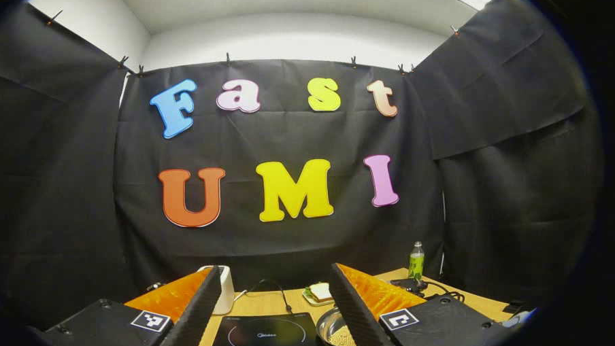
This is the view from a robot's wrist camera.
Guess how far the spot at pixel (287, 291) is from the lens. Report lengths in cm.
78.0
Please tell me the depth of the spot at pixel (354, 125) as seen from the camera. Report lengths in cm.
110.2
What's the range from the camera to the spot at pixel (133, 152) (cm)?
78.5
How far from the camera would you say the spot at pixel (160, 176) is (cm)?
81.5
